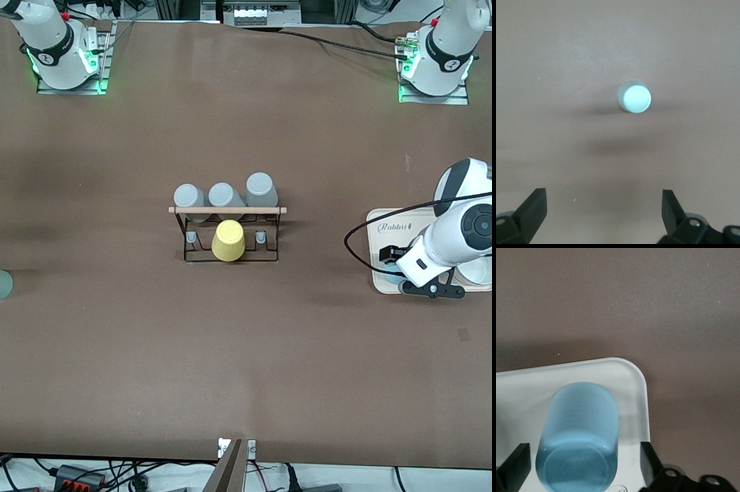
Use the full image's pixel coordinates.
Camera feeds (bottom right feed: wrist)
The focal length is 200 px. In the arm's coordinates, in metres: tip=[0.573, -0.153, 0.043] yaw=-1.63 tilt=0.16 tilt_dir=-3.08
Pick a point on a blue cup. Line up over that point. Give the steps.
Blue cup: pixel (579, 437)
Where the gripper would land: (586, 447)
Error right in the image: about -0.003 m
Error up in the image: about 0.030 m
Image right, in the arm's axes = (cos(yaw), sin(yaw)) = (cos(-1.63), sin(-1.63)) = (-0.059, -0.998)
Image up, in the arm's axes = (-sin(yaw), cos(yaw)) = (0.998, -0.059)
Move = error right * image right + error up * image up = -0.003 * (-0.059, -0.998) + 0.030 * (0.998, -0.059) = (0.030, 0.001) m
Goal = tip + move = (0.573, -0.153) + (0.030, 0.001) = (0.603, -0.152) m
Distance to move = sqrt(0.030^2 + 0.001^2) = 0.030 m
Lined up already (within 0.02 m)? 0.030 >= 0.02, so no
